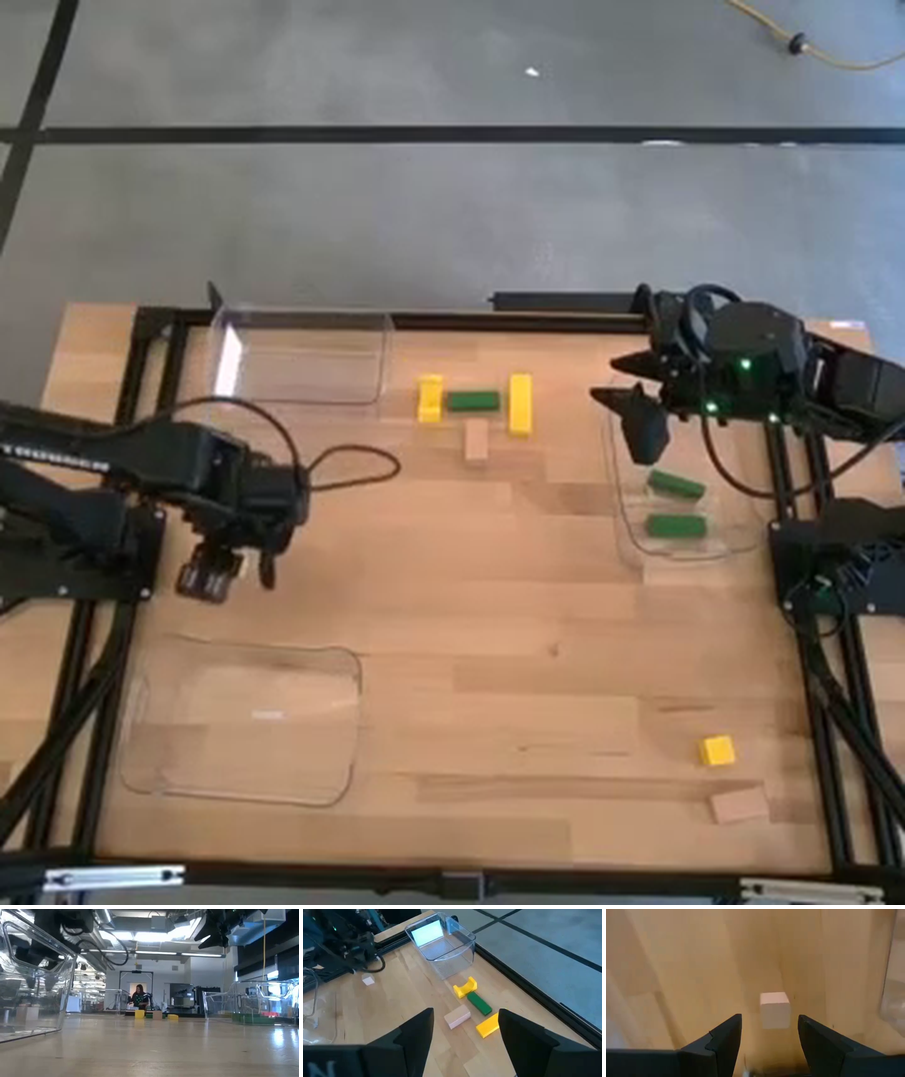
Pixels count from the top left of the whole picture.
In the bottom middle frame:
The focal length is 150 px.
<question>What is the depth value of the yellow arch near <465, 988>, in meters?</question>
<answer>0.425</answer>
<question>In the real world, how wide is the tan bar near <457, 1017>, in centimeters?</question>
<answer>3.6</answer>
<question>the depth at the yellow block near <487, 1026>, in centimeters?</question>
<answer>34.6</answer>
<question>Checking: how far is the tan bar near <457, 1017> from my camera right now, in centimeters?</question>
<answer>36.0</answer>
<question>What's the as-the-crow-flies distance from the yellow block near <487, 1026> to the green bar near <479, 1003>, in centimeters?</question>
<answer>6.6</answer>
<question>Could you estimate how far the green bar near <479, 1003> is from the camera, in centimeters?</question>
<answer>38.9</answer>
